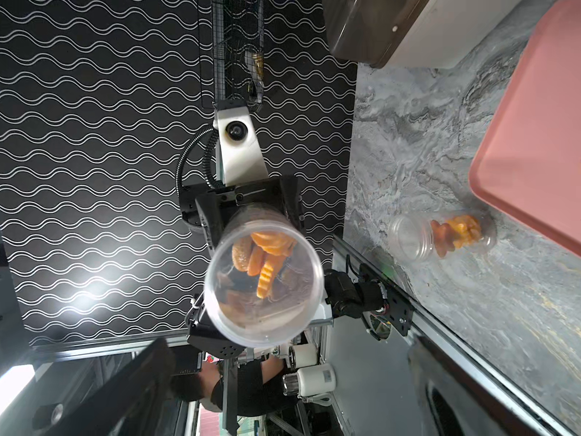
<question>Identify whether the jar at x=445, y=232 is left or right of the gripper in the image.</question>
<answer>right</answer>
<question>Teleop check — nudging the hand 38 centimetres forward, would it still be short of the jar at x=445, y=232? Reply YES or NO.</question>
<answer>NO</answer>
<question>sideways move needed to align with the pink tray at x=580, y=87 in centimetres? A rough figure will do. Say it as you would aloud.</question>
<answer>right by twenty-nine centimetres</answer>
